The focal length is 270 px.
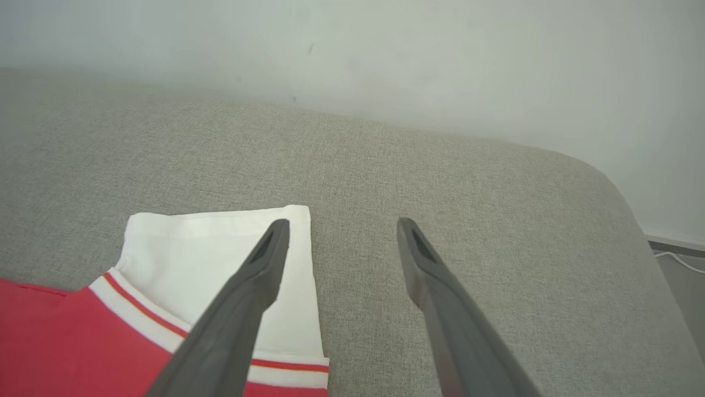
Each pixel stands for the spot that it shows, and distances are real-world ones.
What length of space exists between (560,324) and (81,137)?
45.0cm

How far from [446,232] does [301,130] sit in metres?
0.181

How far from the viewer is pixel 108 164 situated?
0.233m

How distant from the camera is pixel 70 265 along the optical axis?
0.594 feet

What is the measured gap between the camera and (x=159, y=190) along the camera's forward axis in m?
0.223

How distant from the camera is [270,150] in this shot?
10.49 inches

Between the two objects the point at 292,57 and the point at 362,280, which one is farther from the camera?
the point at 292,57

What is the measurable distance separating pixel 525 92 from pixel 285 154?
0.367m

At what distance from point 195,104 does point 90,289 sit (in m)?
0.214

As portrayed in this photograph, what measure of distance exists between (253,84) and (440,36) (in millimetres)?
300

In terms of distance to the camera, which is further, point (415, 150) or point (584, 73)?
point (584, 73)

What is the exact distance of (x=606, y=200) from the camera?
30.5cm

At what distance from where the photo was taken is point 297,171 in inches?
9.96

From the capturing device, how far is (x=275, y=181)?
0.797 feet

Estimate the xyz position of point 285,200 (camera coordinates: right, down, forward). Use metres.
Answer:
(-0.056, 0.003, 0.232)

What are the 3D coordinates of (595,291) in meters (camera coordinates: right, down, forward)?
(0.213, 0.082, 0.227)

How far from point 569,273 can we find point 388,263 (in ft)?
0.543

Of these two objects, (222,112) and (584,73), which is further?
(584,73)

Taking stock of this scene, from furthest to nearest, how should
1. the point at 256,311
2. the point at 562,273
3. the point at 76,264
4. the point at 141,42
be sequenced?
the point at 141,42 → the point at 562,273 → the point at 76,264 → the point at 256,311

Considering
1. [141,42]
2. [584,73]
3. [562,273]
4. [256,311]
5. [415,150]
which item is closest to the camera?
[256,311]

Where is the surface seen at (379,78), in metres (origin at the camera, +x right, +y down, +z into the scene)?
(0.044, -0.182, 0.412)

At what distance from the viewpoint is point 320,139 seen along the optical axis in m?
0.287

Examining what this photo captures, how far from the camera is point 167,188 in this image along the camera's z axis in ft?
0.739
